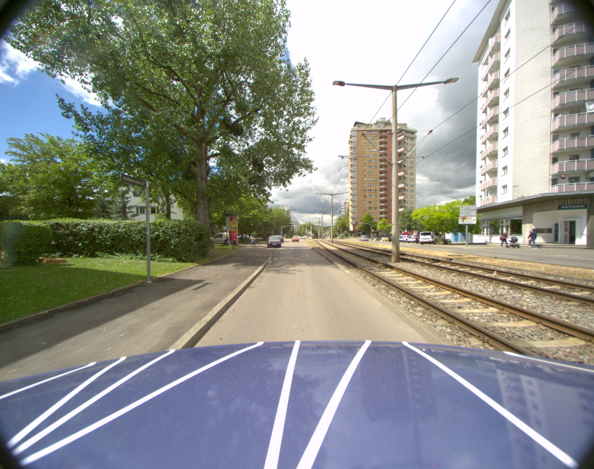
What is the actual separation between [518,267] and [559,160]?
31.2 metres

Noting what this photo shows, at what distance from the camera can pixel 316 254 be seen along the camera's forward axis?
1709cm

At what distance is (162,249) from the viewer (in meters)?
9.52

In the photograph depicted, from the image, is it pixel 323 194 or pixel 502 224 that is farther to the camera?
pixel 323 194

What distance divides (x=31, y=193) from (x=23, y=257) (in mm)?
23923

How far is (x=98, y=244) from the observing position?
9.75 metres

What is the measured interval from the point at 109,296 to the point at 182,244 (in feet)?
15.1

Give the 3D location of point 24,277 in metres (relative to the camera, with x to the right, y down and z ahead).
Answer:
(-7.91, 1.18, 6.04)

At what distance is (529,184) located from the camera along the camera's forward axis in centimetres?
2793

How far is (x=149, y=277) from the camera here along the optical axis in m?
7.22

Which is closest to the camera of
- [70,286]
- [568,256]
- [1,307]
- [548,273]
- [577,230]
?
[1,307]

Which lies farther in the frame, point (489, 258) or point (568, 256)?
point (568, 256)

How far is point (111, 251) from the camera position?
9.87 m

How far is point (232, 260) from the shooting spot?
1298cm

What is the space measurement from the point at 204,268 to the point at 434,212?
3274 cm

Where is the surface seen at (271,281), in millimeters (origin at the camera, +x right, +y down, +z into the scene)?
(-979, 1625, 7613)

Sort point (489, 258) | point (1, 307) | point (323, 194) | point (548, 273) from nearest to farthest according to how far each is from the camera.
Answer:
point (1, 307)
point (548, 273)
point (489, 258)
point (323, 194)

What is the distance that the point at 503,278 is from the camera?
8.07m

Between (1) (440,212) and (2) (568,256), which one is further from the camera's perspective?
(1) (440,212)

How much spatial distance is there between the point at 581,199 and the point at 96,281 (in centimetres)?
3293

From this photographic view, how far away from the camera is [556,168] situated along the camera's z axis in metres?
26.0

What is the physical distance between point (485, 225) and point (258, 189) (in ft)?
109

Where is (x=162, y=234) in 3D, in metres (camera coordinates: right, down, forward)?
(-6.40, -0.09, 9.83)
